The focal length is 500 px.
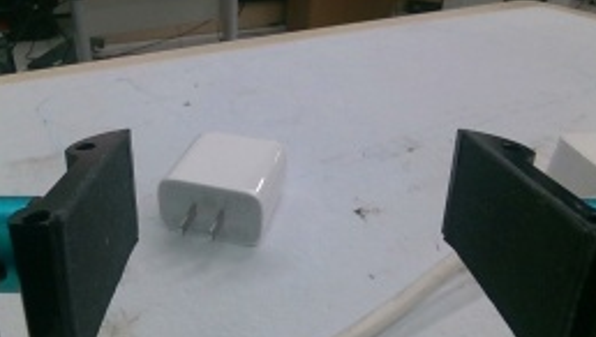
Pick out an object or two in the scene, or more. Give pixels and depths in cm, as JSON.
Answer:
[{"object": "charger", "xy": [222, 188], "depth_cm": 20.7}]

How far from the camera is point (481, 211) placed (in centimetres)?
10.4

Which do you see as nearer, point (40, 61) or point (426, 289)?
point (426, 289)

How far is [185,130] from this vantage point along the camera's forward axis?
0.307m

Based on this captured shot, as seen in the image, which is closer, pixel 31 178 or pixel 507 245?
pixel 507 245

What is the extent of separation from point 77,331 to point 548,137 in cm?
32.4

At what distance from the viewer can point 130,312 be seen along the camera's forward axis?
0.182 metres

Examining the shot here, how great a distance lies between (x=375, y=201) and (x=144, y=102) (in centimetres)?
17.8

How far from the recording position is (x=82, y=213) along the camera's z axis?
77 millimetres

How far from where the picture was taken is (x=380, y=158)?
294 millimetres

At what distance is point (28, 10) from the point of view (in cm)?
222.2

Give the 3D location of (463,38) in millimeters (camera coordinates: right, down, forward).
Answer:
(162, -129, 512)

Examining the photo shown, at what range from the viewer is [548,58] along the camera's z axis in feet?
1.539

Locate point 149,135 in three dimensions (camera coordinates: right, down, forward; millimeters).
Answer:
(-91, -20, 299)

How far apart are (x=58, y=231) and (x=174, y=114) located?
0.866ft

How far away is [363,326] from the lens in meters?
0.183

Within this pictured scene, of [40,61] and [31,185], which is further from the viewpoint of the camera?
[40,61]

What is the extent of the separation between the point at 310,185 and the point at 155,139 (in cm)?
10.1
